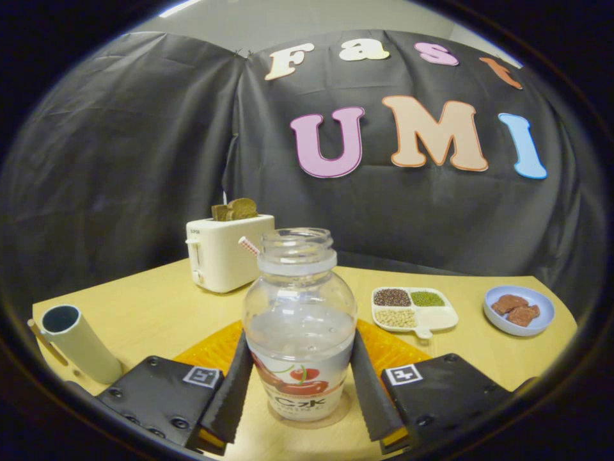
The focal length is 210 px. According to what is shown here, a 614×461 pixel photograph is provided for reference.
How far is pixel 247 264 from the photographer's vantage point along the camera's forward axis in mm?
443

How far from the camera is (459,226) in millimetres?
563

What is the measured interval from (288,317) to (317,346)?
0.022 m

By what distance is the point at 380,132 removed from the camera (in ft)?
2.115

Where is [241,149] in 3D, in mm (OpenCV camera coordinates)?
(-334, -479, 968)

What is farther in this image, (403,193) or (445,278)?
(403,193)

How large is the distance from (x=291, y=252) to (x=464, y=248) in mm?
713

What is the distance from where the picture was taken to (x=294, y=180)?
863 mm

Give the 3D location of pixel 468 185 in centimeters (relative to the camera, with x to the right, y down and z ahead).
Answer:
(52.9, -17.7, 52.4)

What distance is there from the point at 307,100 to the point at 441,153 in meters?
0.606

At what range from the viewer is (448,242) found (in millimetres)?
591

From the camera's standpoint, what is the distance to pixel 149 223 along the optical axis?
0.716m

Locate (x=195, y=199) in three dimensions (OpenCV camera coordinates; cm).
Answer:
(-53.7, -17.7, 90.3)

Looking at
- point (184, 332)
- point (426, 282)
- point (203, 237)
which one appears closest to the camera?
point (184, 332)

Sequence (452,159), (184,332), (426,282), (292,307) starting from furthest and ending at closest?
(452,159) > (426,282) > (184,332) > (292,307)

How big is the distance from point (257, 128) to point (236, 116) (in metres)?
0.200

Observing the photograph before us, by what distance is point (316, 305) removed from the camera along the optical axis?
9.6 centimetres

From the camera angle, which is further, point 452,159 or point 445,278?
point 452,159

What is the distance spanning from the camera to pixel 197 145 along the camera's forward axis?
0.851 m

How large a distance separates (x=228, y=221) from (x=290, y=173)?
19.87 inches

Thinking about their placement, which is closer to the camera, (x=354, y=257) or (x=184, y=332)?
(x=184, y=332)

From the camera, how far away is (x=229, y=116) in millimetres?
940

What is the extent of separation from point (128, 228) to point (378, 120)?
1.083m
